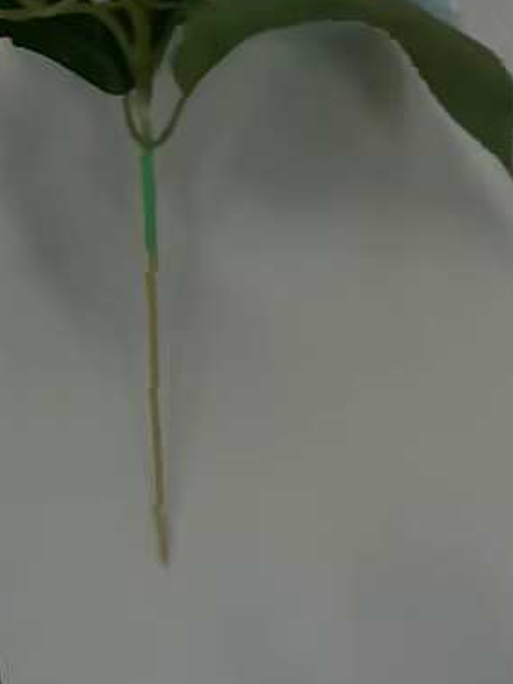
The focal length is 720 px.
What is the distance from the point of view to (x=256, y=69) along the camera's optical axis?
236 mm

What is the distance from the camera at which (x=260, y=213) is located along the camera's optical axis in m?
0.246

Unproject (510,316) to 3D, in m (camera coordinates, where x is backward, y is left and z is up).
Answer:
(-0.226, -0.082, 0.008)

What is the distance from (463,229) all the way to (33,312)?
16.7cm

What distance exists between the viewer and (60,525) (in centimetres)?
30.0

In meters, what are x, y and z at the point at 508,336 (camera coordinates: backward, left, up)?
(-0.227, -0.081, 0.002)

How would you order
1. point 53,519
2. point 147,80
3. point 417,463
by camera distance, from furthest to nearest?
point 53,519
point 417,463
point 147,80

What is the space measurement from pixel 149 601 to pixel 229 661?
0.038 metres

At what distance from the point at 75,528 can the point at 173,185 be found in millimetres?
144

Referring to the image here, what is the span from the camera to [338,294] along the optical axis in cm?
24.3

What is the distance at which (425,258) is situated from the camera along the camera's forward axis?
231 millimetres

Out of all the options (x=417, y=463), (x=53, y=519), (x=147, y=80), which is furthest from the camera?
(x=53, y=519)

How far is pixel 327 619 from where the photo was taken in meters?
0.269

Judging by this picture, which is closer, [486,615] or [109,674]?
[486,615]

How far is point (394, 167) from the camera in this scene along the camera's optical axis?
8.99 inches

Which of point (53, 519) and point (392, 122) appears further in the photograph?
point (53, 519)

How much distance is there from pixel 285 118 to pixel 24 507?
18.9 centimetres

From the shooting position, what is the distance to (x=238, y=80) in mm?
239

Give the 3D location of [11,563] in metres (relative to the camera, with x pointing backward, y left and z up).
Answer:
(-0.312, 0.102, -0.092)

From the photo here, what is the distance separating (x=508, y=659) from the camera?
24.9cm

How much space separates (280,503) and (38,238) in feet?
0.445
